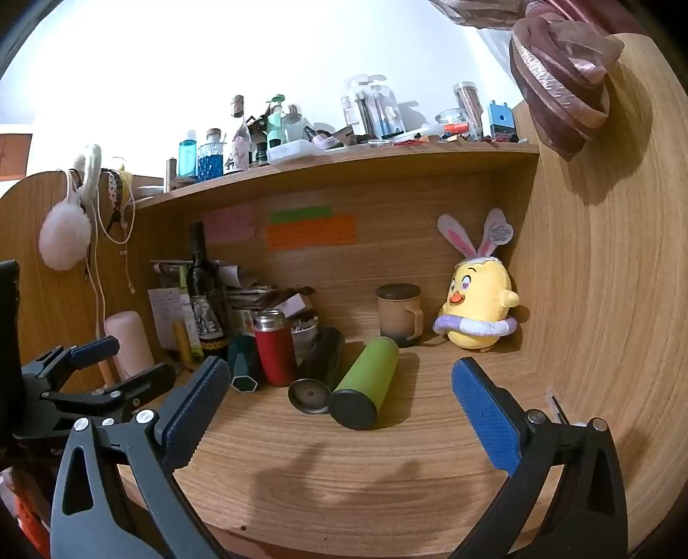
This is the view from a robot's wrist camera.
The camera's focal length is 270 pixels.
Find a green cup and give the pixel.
(x=366, y=385)
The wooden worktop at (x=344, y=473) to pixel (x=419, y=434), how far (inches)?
4.2 in
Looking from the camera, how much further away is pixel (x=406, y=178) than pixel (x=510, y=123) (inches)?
8.0 in
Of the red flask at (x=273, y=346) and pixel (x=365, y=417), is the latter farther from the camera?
No
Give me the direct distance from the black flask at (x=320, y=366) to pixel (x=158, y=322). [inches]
16.6 in
